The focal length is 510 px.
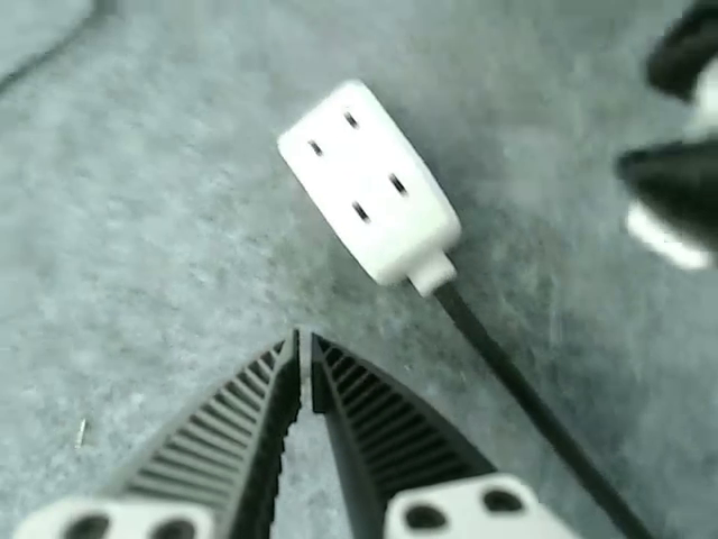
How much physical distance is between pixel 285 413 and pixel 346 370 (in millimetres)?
17

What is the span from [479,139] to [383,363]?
7.2 cm

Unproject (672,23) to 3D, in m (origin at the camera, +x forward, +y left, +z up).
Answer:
(0.139, -0.087, 0.068)

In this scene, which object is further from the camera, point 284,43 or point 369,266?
point 284,43

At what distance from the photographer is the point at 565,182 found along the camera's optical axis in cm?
14.3

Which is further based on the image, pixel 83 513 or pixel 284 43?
pixel 284 43

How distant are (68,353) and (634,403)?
178 millimetres

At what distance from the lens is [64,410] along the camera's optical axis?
17.4 centimetres

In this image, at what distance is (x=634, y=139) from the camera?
0.460ft

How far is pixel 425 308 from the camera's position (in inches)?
5.87

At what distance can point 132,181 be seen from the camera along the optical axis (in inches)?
6.87

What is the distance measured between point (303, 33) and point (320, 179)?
0.189ft

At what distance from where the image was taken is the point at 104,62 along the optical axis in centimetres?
18.0

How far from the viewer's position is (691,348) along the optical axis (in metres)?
0.134

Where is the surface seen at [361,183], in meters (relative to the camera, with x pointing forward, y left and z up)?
(0.135, -0.001, 0.023)

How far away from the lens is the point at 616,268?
139mm

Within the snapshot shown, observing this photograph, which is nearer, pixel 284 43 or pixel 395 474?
pixel 395 474

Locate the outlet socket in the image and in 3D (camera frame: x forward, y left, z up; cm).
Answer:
[370,186], at (13.5, -0.4, 2.2)
